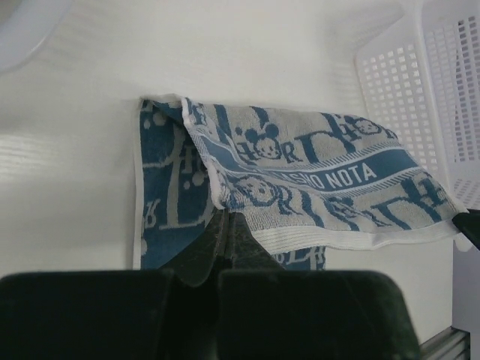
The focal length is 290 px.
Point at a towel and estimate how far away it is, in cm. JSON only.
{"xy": [316, 180], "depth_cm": 27.5}
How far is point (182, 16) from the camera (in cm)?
26.6
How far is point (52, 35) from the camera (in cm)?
20.6
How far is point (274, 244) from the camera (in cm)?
15.8
